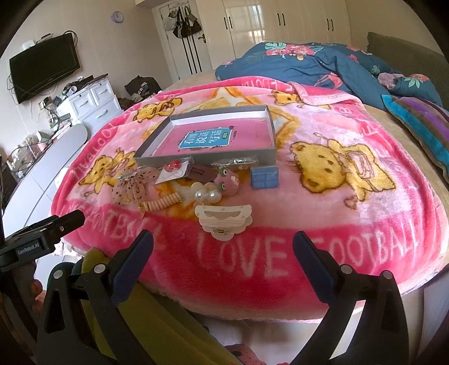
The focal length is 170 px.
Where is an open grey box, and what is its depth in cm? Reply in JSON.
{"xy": [269, 121], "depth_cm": 38.9}
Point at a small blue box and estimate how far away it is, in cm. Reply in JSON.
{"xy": [265, 177], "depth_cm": 25.8}
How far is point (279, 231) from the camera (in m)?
0.21
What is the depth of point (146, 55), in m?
2.08
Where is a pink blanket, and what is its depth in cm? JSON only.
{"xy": [323, 196], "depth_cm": 23.3}
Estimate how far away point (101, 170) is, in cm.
41.3
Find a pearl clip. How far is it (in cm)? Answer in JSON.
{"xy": [206, 195], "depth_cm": 25.3}
